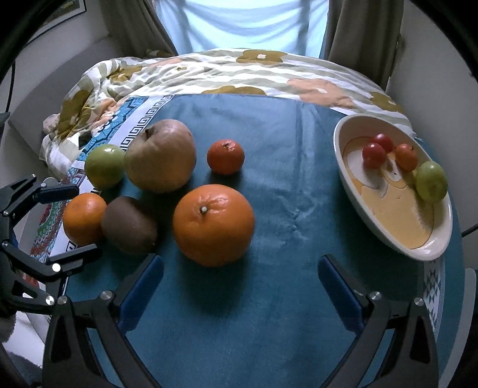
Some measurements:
larger camera distance the flowered quilt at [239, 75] or the small tangerine: The flowered quilt
the round table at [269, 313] depth from viewpoint: 12.1 cm
measured distance the flowered quilt to the round table: 87.5 cm
width across the small tangerine: 3.7 cm
